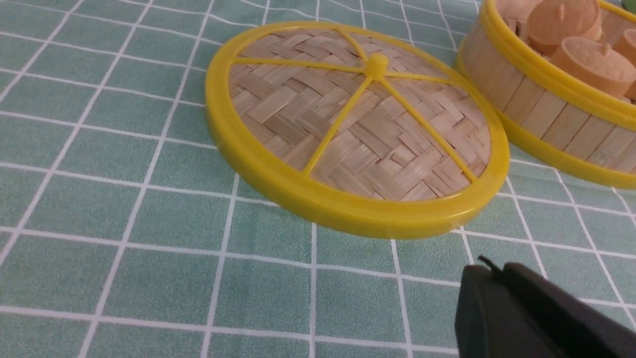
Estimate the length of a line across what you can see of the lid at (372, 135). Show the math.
True size ~ 20.4 cm
Opposite edges: (206, 86), (505, 175)
Size in pixels = sqrt((505 - 206)**2 + (175 - 86)**2) = 312 px
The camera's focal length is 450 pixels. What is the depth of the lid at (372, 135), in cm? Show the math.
Distance from the camera = focal length * true size / size in pixels = 450 * 20.4 / 312 = 29.4 cm
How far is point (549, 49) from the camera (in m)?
0.415
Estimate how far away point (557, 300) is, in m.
0.092
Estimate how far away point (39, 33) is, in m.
0.315
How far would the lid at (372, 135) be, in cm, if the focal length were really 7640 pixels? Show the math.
Distance from the camera = focal length * true size / size in pixels = 7640 * 20.4 / 312 = 499.5 cm
